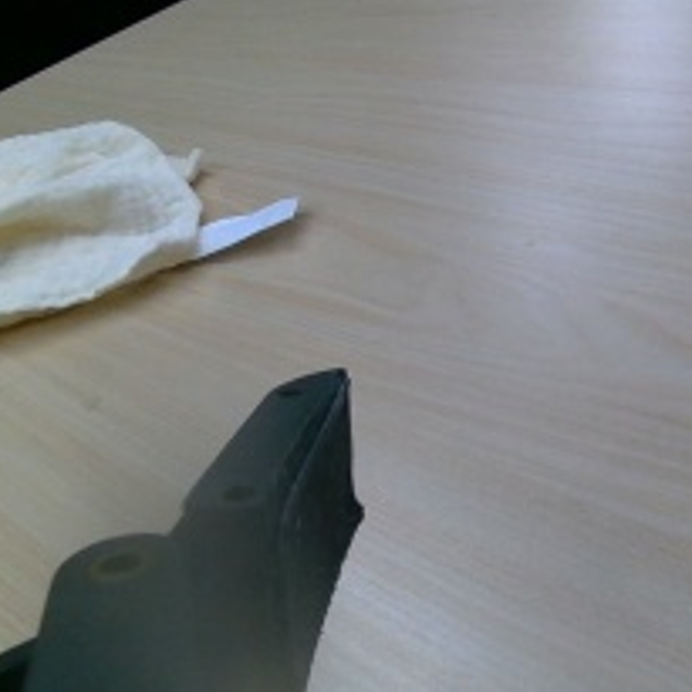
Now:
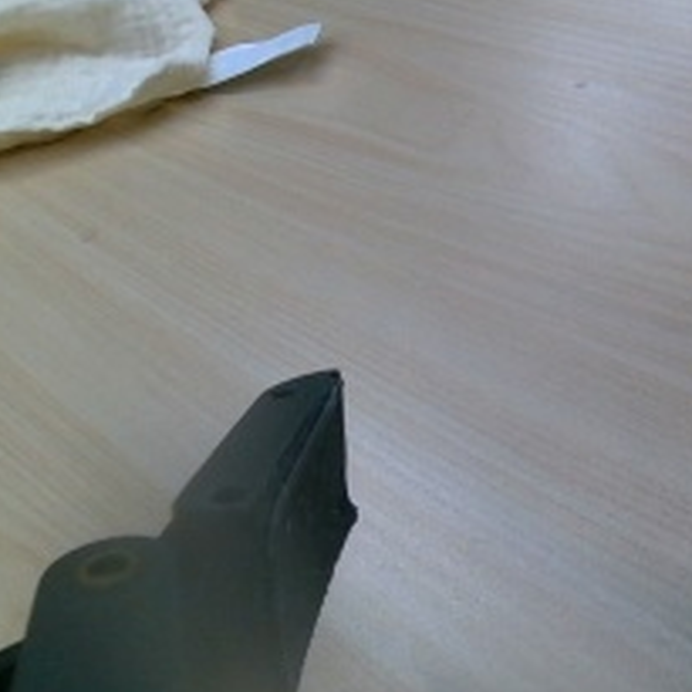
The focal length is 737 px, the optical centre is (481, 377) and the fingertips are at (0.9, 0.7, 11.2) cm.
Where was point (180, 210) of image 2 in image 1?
[175, 377]
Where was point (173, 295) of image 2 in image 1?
[172, 458]
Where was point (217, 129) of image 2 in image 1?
[207, 298]
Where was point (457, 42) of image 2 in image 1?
[420, 208]
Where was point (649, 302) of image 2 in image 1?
[600, 441]
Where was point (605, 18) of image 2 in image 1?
[548, 181]
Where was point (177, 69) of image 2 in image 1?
[168, 244]
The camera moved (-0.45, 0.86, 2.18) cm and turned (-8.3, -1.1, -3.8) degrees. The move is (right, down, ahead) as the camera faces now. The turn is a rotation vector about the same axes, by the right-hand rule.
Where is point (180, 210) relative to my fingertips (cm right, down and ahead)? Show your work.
In image 1: (175, 377)
Lens distortion: small
With the camera's turn undone = (175, 377) rotated by (8.3, 1.1, 3.8) degrees = (192, 250)
Shift in y = 250 − 210 = 40 px
Pixels from centre = 250 − 377 = -127 px
Depth = (focal length × move down − pixels from centre × move ahead) / shift = (737 × 0.86 − (-127) × 2.18) / 40 = (633.82 − (-276.86)) / 40 = 910.68 / 40 = 22.8 cm
Right of the camera = (x − centre x) × depth / focal length = (180 − 481) × 22.8 / 737 = -9.3 cm
Down from the camera = (y − centre y) × depth / focal length = (210 − 377) × 22.8 / 737 = -5.2 cm
Offset = (right, down, depth) − fingertips = (-9.3, -5.2, 22.8) − (0.9, 0.7, 11.2) = (-10.2, -5.9, 11.6) cm
If I closed now, would that point be between the fingertips? no
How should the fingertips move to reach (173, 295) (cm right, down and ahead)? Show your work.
In image 1: (172, 458)
Lens distortion: small
With the camera's turn undone = (172, 458) rotated by (8.3, 1.1, 3.8) degrees = (188, 331)
Shift in y = 331 − 295 = 36 px
Pixels from centre = 331 − 377 = -46 px
Depth = (focal length × move down − pixels from centre × move ahead) / shift = (737 × 0.86 − (-46) × 2.18) / 36 = (633.82 − (-100.28)) / 36 = 734.1 / 36 = 20.4 cm
Right of the camera = (x − centre x) × depth / focal length = (173 − 481) × 20.4 / 737 = -8.5 cm
Down from the camera = (y − centre y) × depth / focal length = (295 − 377) × 20.4 / 737 = -2.3 cm
Offset = (right, down, depth) − fingertips = (-8.5, -2.3, 20.4) − (0.9, 0.7, 11.2) = (-9.4, -3.0, 9.2) cm
If I closed now, would that point be between the fingertips? no
